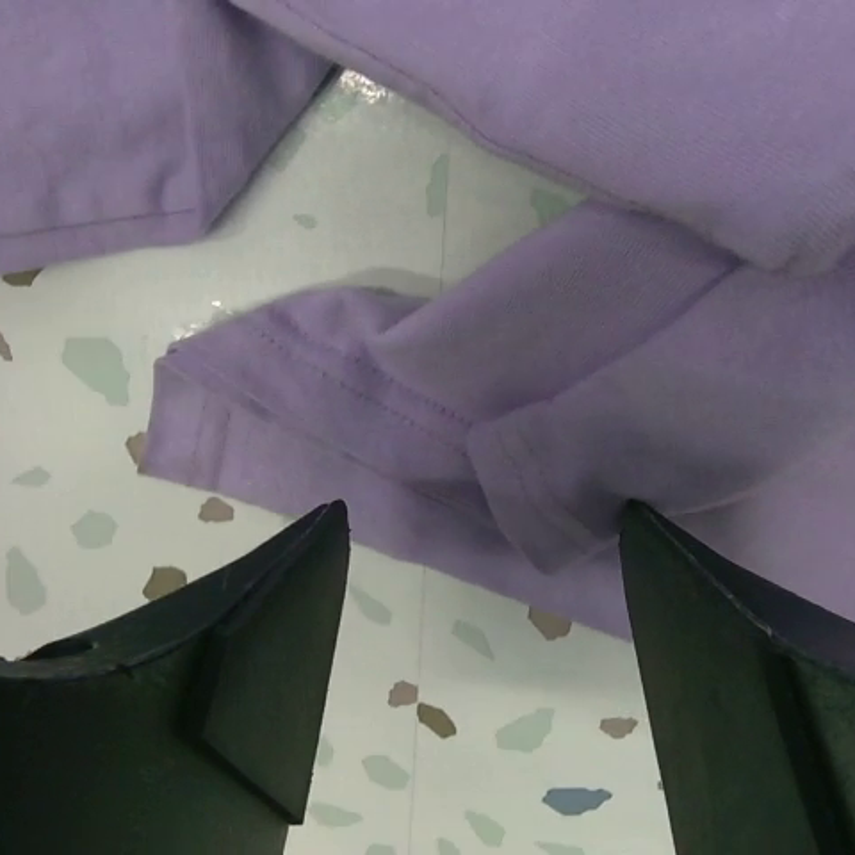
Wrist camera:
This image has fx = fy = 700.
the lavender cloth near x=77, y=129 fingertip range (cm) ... 12
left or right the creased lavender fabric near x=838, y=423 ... right
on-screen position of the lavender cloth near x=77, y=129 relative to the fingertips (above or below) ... above
